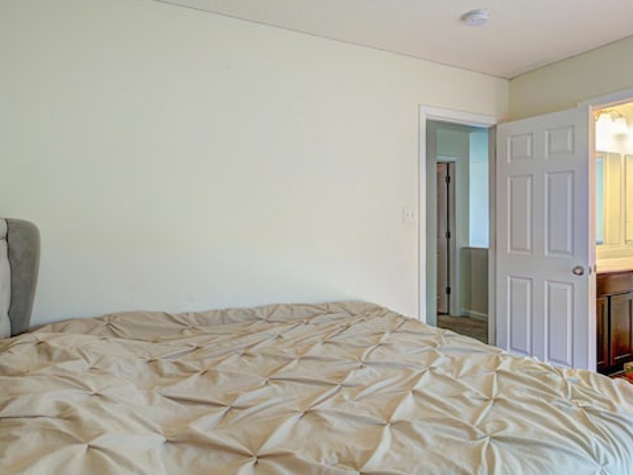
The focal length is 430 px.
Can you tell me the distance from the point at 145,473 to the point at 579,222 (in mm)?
2849

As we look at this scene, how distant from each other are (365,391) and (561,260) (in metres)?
2.21

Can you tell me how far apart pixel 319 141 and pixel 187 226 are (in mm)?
944

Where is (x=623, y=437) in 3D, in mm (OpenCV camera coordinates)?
(775, 505, 1025)

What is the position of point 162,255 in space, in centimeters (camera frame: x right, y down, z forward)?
(-80, 9, 234)

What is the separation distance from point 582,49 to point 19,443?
136 inches

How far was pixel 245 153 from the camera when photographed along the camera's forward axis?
2.50m

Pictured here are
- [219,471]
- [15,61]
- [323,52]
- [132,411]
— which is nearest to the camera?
[219,471]

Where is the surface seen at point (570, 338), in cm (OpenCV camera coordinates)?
(175, 69, 280)

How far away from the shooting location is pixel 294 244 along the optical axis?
264 centimetres

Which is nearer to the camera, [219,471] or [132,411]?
[219,471]

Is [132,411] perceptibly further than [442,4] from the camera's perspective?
No

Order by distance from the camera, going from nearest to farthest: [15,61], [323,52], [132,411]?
[132,411] → [15,61] → [323,52]

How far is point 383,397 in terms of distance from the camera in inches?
49.8

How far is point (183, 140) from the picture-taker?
2361mm

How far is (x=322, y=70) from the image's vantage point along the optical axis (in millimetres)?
2686

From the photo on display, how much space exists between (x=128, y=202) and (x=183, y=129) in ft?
1.56

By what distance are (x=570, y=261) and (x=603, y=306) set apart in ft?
2.12

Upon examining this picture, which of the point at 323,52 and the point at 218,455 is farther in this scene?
the point at 323,52

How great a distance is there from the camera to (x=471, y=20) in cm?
233

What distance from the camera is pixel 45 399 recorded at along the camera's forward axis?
106 centimetres

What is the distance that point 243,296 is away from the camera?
99.1 inches

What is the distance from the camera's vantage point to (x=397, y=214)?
9.70 ft
